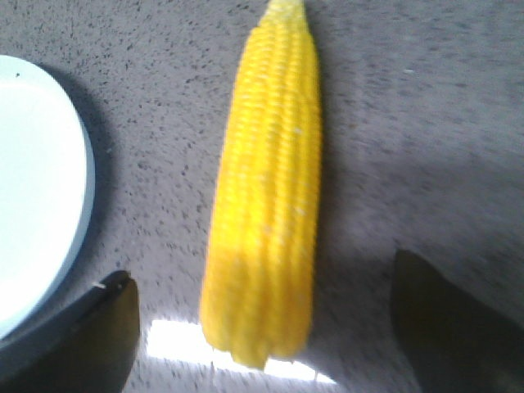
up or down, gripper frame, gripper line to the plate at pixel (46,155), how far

Up by 0.001 m

